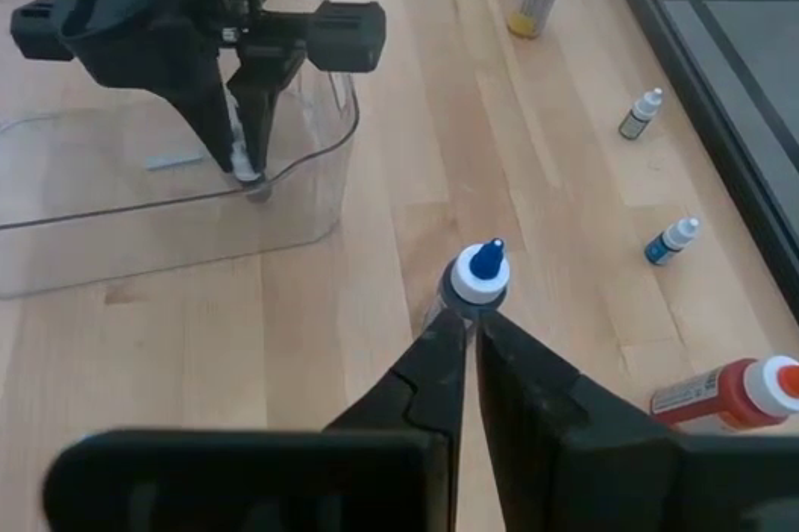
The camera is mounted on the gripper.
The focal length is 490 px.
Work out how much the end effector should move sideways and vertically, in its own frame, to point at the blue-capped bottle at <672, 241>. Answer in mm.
It's 161 mm to the right and 52 mm down in the gripper's frame.
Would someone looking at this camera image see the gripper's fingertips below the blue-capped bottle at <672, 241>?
Yes.
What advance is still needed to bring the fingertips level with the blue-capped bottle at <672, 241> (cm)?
Estimated 22.6 cm.
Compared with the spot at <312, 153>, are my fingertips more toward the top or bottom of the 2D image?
The fingertips are closer to the bottom edge than the spot at <312, 153>.
